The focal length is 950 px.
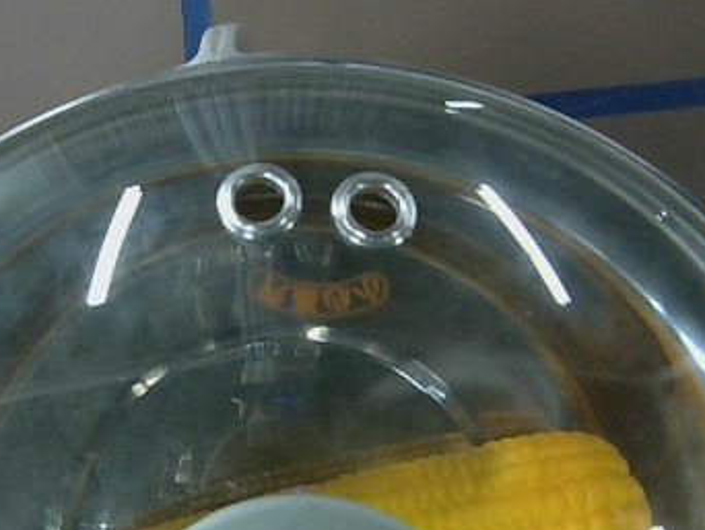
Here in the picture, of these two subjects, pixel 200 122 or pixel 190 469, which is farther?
pixel 190 469

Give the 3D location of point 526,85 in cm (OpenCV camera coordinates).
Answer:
(5.9, -6.2, 33.8)

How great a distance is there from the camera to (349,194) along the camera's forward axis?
223 mm

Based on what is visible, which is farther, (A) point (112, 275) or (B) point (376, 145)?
(A) point (112, 275)

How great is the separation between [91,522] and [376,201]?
119 mm

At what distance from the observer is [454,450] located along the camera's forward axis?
25.9cm

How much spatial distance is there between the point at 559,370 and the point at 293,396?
0.239 feet

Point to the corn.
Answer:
(510,528)

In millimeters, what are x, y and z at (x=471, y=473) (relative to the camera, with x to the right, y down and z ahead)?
(29, 52, 241)

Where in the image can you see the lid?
[252,382]

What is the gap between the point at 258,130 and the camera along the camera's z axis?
0.206 m

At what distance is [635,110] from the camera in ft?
1.116

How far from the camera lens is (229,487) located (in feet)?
0.875

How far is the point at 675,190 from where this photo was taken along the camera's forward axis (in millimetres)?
202

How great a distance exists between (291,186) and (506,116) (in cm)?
5.0

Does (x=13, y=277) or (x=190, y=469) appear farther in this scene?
(x=190, y=469)

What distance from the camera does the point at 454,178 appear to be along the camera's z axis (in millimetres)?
213

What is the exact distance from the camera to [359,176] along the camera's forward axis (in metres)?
0.215

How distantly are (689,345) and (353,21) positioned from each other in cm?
17.4
